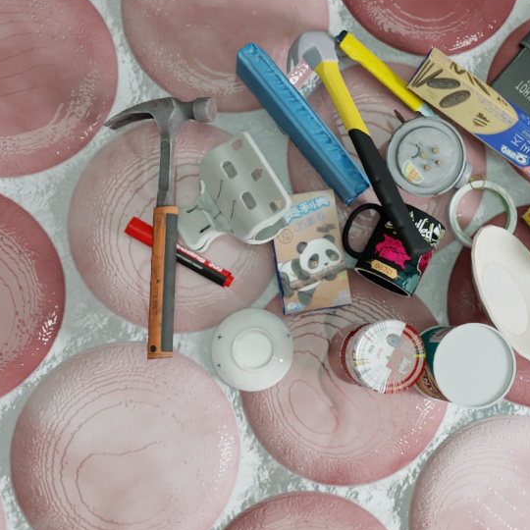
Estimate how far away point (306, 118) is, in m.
1.11
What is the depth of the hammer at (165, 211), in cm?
108.2
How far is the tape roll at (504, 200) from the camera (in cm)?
120.9
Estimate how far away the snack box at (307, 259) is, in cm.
114.8
